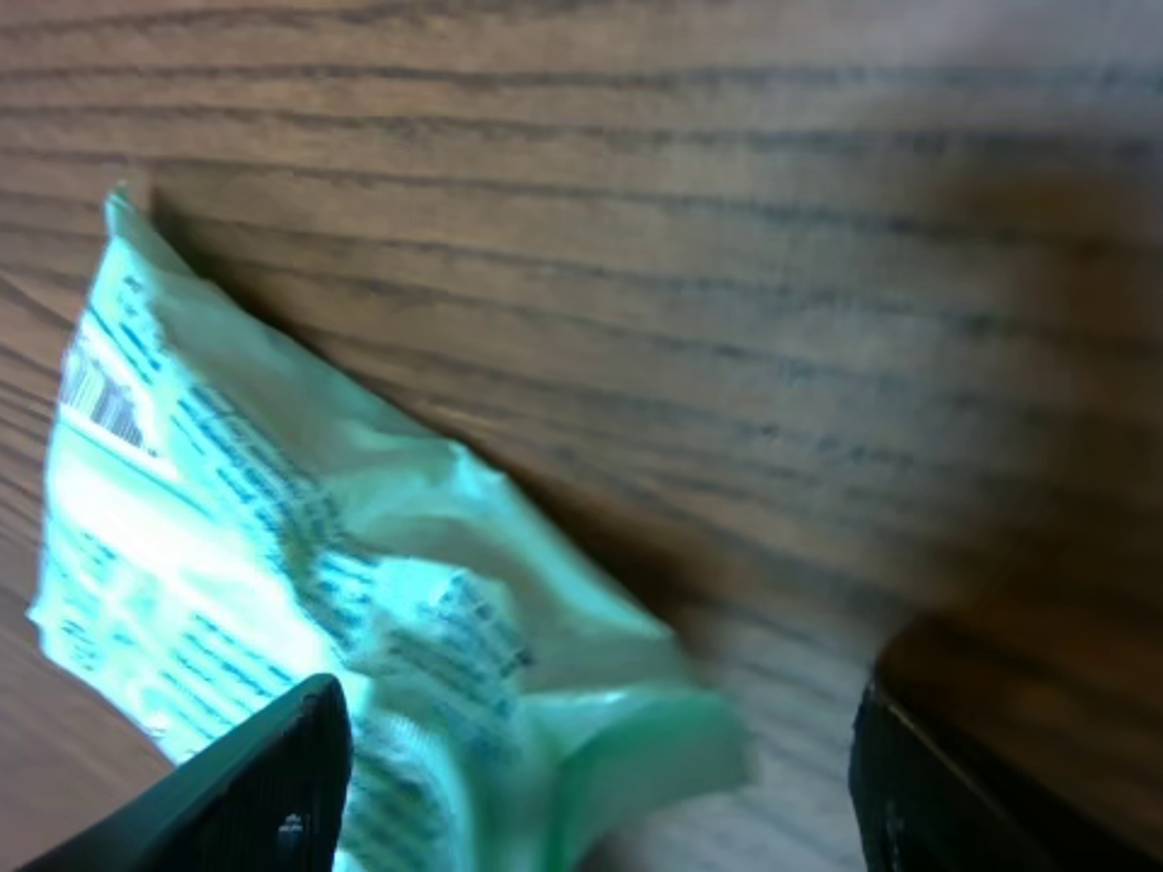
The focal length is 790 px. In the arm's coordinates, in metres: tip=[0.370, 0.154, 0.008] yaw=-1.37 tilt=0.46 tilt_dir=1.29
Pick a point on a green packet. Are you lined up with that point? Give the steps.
Green packet: pixel (289, 541)
Where the gripper would land: (609, 700)
Gap right in the picture: about -0.045 m
Gap up in the picture: about 0.016 m
Picture right, in the arm's axes = (cos(yaw), sin(yaw)) = (cos(-1.37), sin(-1.37)) = (0.199, -0.980)
Picture up, in the arm's axes = (-sin(yaw), cos(yaw)) = (0.980, 0.199)
Move = gap right * picture right + gap up * picture up = -0.045 * (0.199, -0.980) + 0.016 * (0.980, 0.199) = (0.007, 0.047) m
New position = tip + move = (0.370, 0.154) + (0.007, 0.047) = (0.377, 0.201) m
Length of the move = sqrt(0.007^2 + 0.047^2) = 0.048 m
Lined up (within 0.02 m)? 0.048 >= 0.02, so no
